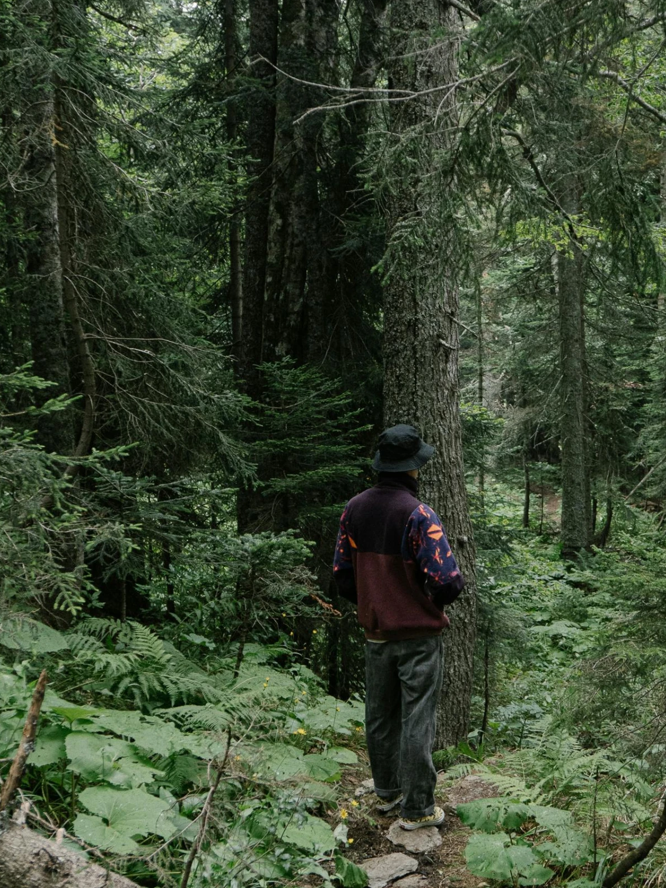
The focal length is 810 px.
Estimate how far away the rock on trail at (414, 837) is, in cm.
473.8
